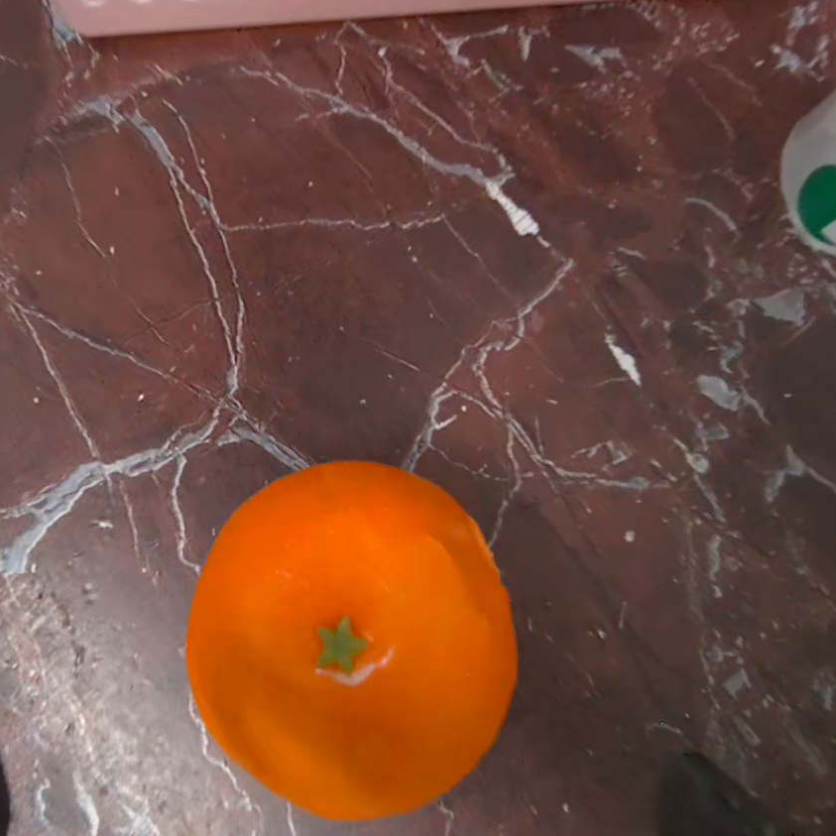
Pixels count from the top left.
The largest orange at column 352, row 628 is roughly 7.0 cm across.
